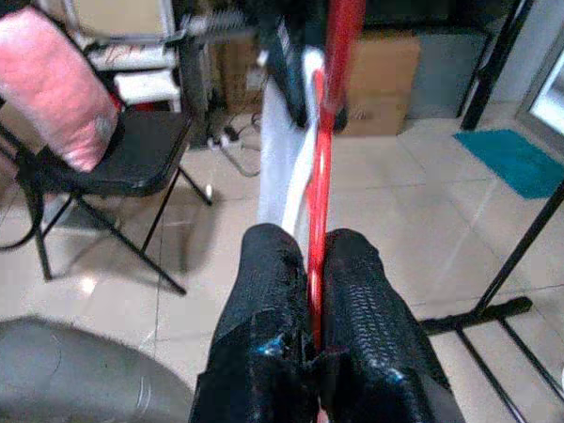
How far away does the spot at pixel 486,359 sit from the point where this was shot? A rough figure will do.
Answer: 102 centimeters
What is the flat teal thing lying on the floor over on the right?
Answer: A mat or small rug
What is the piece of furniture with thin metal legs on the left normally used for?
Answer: Sitting on
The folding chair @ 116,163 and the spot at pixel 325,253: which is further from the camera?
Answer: the folding chair @ 116,163
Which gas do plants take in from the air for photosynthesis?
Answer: Carbon dioxide
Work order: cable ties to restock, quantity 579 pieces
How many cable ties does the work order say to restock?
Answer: The work order says to restock 579 pieces.
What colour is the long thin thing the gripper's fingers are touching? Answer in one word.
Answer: Red
